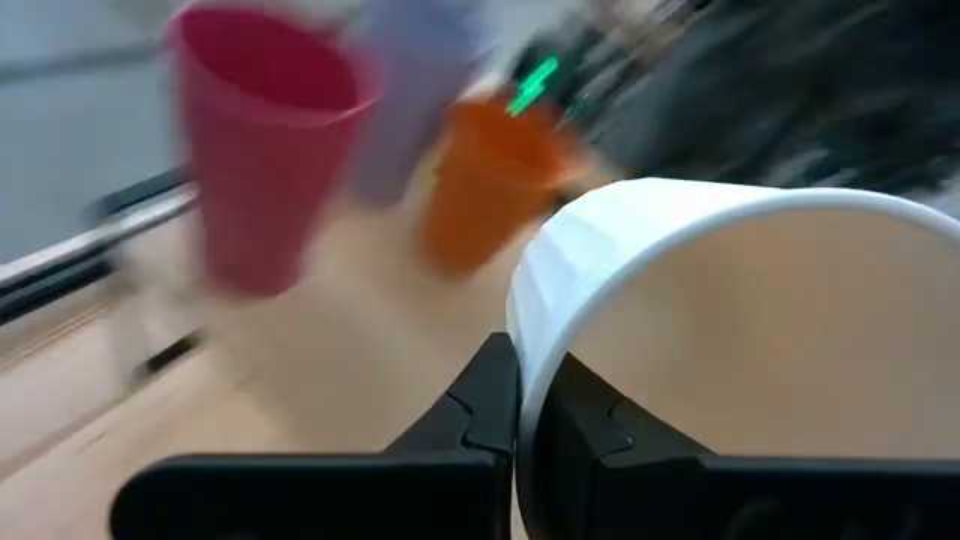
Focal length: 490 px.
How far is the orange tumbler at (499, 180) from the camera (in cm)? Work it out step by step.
Real size ≈ 10.0 cm
Edge pixels: (477, 269), (515, 117)
Size in pixels = √((515 − 477)² + (269 − 117)²) = 157 px
Depth = focal length × real size / size in pixels = 490 × 10.0 / 157 = 31.2 cm
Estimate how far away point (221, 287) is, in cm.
25.9
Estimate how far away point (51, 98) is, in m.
1.454
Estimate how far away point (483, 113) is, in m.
0.295
